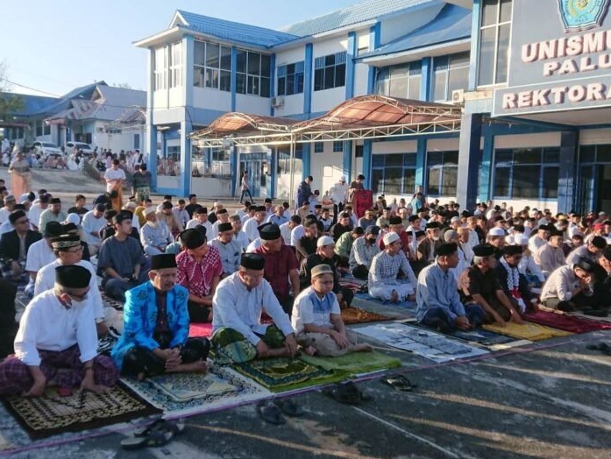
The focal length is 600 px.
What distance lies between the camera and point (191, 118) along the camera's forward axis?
26273 millimetres

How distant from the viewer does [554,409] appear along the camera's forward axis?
454 cm

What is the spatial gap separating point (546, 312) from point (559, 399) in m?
3.43

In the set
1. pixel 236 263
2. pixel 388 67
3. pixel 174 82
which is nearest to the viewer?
pixel 236 263

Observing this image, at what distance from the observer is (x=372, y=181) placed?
76.8 ft

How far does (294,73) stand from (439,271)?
2192 centimetres

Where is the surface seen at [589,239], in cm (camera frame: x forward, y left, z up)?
(871, -418, -15)

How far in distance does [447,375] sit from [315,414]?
5.07ft

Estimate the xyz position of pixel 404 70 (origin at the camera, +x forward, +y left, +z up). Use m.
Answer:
(21.99, -3.65, 5.86)

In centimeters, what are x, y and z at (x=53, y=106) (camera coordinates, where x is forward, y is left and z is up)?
(4588, 1917, 935)

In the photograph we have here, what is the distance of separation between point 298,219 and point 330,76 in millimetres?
15557

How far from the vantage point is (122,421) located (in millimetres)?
3936

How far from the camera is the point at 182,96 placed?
86.2 feet

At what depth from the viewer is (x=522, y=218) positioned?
1318cm

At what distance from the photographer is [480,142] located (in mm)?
17821

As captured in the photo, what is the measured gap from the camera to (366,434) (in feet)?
12.9

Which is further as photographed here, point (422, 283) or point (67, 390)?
point (422, 283)

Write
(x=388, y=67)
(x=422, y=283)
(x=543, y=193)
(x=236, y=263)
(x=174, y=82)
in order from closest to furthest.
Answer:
(x=422, y=283), (x=236, y=263), (x=543, y=193), (x=388, y=67), (x=174, y=82)

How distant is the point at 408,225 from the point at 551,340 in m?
7.02

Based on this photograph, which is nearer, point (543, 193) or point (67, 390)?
point (67, 390)

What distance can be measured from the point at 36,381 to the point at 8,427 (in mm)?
402

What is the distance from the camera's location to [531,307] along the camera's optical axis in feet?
25.6

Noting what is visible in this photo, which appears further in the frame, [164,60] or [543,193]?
[164,60]
